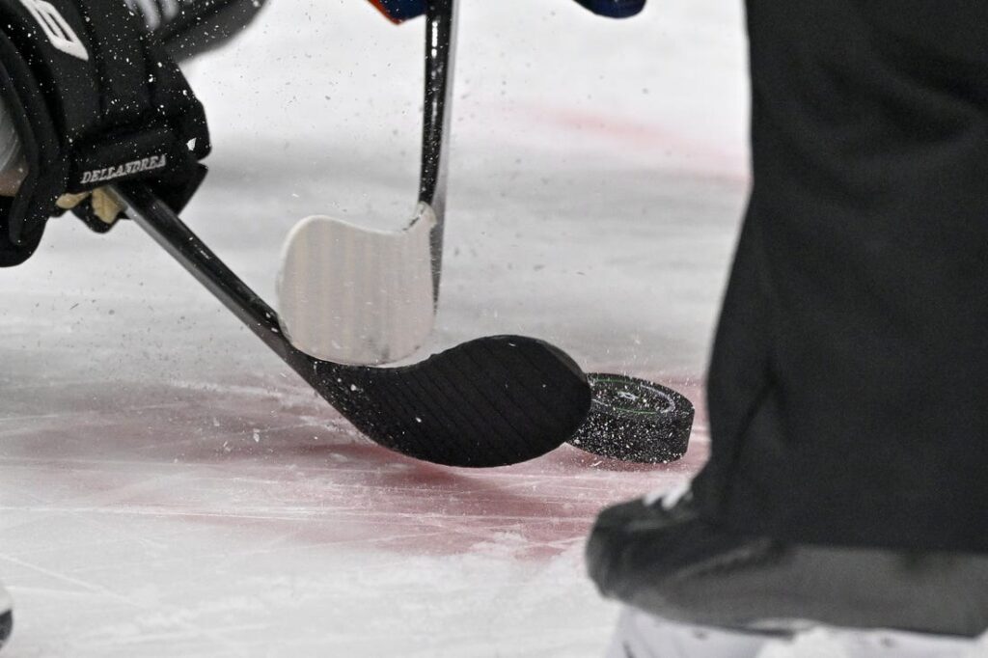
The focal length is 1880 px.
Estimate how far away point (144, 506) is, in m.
1.05
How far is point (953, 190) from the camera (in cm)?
70.4
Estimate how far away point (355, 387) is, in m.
1.15
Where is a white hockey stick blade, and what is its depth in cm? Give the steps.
Position in the image: (357, 289)
Opposite edges: (280, 301), (432, 278)
Apparent size = sqrt((432 - 280)^2 + (301 - 278)^2) = 154 px
Real size: about 9.5 cm
Depth = focal length * real size / apparent size = 1880 * 9.5 / 154 = 116.0 cm
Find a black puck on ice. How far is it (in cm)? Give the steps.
Position in the image: (634, 421)
Opposite edges: (587, 414), (692, 427)
Apparent size = sqrt((692 - 587)^2 + (427 - 414)^2) = 106 px
Real size: about 6.6 cm
Depth = focal length * real size / apparent size = 1880 * 6.6 / 106 = 117.1 cm
